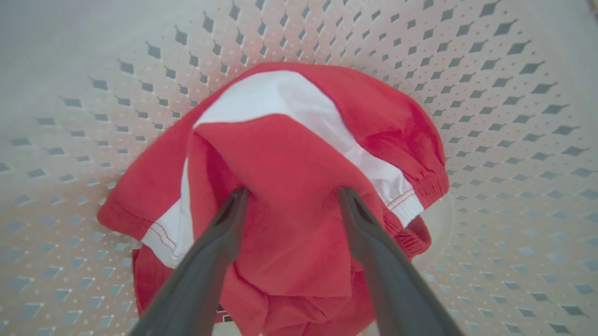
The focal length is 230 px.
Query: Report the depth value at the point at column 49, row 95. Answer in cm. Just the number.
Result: 8.2
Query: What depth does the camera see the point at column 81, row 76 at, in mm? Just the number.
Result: 85
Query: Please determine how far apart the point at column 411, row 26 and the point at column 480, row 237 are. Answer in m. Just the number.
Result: 0.145
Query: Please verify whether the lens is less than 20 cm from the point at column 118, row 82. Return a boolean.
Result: True
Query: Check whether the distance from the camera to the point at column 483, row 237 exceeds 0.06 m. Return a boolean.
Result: True
